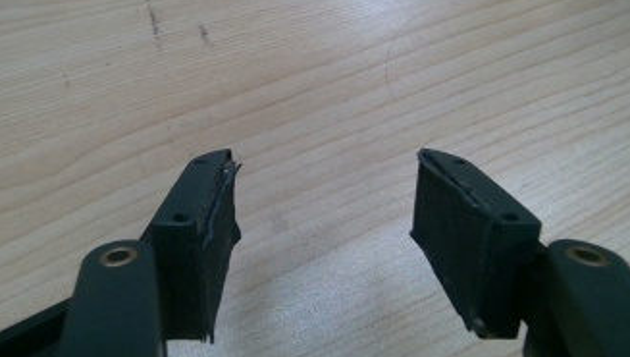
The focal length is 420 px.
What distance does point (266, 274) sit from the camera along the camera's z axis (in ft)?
0.43

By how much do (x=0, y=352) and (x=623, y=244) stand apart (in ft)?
0.54

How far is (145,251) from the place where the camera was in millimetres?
68

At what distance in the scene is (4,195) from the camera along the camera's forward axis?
14.4 cm

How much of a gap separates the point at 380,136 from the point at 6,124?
15.0 centimetres

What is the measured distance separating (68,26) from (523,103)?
0.673 ft

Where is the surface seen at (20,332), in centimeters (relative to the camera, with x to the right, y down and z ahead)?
(-4.4, 2.3, 6.0)

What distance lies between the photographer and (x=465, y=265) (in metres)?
0.08

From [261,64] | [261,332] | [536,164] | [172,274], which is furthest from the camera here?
[261,64]

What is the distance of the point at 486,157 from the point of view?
6.14 inches

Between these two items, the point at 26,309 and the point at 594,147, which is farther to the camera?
the point at 594,147

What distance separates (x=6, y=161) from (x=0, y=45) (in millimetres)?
70

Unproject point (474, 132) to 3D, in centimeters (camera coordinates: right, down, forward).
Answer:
(6.0, -1.8, 16.2)

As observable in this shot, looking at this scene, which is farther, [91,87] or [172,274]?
[91,87]

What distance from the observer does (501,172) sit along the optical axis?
0.502 ft

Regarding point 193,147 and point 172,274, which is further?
point 193,147

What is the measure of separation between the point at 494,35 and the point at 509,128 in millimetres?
51

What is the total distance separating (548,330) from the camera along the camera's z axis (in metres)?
0.07

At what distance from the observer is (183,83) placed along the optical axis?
17.1cm

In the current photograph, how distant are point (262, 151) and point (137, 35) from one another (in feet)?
0.29

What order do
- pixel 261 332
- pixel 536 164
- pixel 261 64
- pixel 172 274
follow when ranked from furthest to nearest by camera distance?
pixel 261 64
pixel 536 164
pixel 261 332
pixel 172 274

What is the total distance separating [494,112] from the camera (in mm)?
166

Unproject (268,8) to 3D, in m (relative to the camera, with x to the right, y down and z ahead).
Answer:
(-0.022, -0.081, 0.195)
